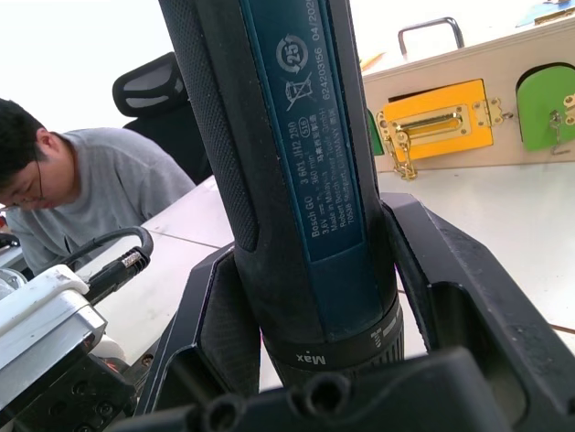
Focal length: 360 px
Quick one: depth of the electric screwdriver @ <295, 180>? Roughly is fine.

6 centimetres

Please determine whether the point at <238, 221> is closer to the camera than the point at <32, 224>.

yes

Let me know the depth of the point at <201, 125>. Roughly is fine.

7 centimetres

